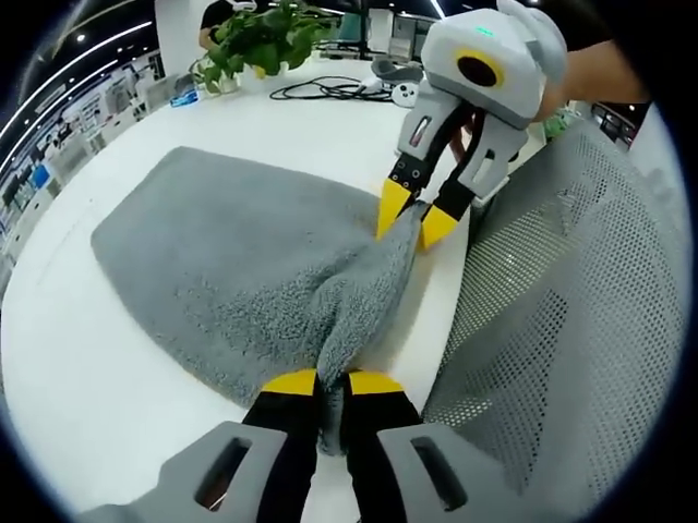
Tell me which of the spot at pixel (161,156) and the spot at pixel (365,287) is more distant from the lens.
the spot at pixel (161,156)
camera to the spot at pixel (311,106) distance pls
about 37.9 cm
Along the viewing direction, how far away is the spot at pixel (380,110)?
about 37.3 cm
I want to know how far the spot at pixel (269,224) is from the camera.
about 16.8 cm
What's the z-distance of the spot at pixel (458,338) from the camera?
about 14.1 cm
